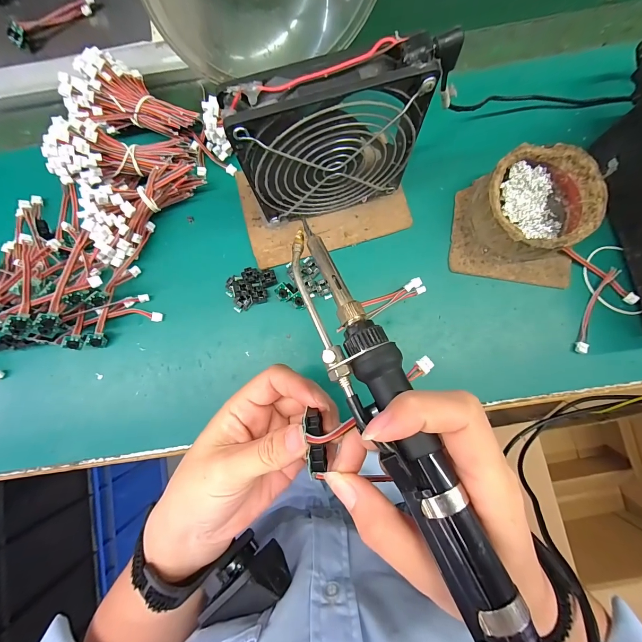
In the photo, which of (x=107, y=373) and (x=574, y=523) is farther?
(x=574, y=523)

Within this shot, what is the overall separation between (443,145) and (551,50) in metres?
0.135

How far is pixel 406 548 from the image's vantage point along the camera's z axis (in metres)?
0.121

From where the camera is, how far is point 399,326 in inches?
10.57

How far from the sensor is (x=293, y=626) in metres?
0.180

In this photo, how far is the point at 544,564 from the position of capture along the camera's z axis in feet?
0.534

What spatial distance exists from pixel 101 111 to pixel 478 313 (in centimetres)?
37.6

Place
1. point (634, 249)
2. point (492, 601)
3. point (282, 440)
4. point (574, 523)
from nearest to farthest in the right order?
point (492, 601)
point (282, 440)
point (634, 249)
point (574, 523)

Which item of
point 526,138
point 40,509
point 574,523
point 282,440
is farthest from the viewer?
point 574,523

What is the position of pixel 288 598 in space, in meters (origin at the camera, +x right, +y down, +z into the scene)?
(-0.020, 0.176, 0.194)

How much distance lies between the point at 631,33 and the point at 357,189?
1.006 feet

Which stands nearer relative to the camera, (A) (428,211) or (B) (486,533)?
(B) (486,533)

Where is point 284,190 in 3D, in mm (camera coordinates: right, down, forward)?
(-27, -96, 225)

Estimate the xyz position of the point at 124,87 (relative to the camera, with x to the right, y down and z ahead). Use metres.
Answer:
(-0.171, -0.203, 0.266)

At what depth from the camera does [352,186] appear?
0.801 ft

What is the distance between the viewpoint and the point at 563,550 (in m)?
0.697

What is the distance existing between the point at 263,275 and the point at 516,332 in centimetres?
22.4

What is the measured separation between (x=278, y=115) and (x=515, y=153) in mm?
188

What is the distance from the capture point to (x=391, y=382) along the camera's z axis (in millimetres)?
131

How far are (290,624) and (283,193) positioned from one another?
279mm

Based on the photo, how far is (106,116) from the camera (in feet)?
0.891

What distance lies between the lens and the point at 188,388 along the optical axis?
268 millimetres

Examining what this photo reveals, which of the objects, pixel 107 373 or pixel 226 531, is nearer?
pixel 226 531
